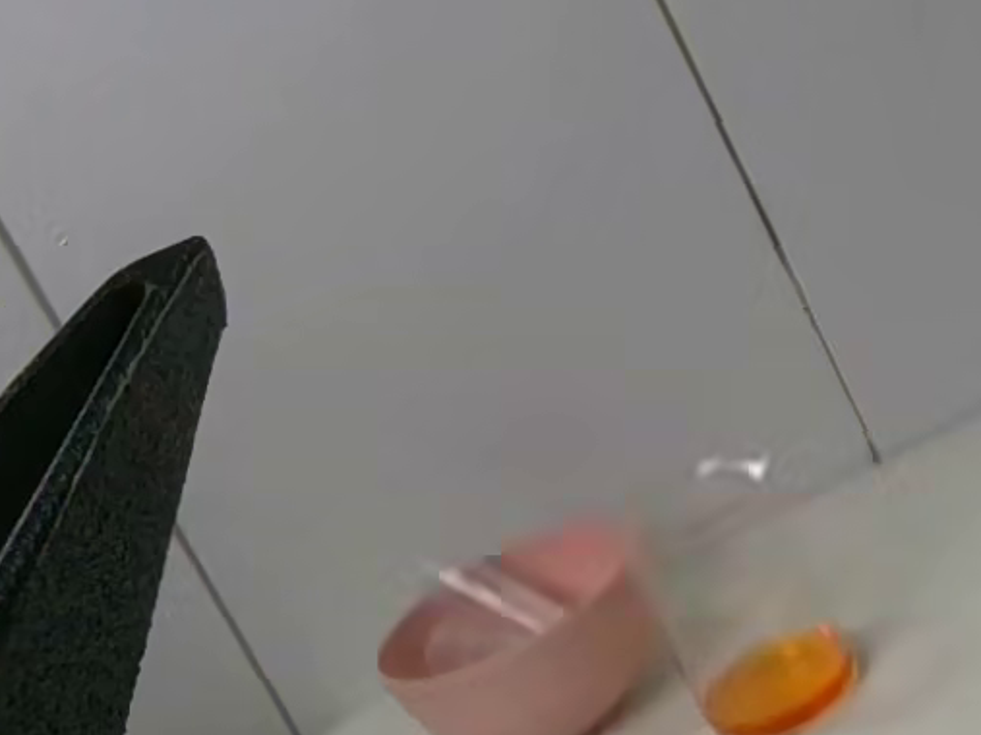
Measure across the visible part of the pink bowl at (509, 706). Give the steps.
Physical size ≈ 12.4 cm
Edge pixels: (416, 721), (640, 586)
Size in the image = √((640 − 416)² + (721 − 586)²) = 262 px
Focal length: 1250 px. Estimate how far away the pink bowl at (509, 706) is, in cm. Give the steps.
Distance from the camera = focal length × physical size ÷ size in the image = 1250 × 12.4 ÷ 262 = 59.2 cm
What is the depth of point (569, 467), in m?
0.769
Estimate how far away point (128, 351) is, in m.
0.101
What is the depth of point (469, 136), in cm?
72.5
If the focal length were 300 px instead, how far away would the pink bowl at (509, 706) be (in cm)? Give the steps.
Distance from the camera = focal length × physical size ÷ size in the image = 300 × 12.4 ÷ 262 = 14.2 cm
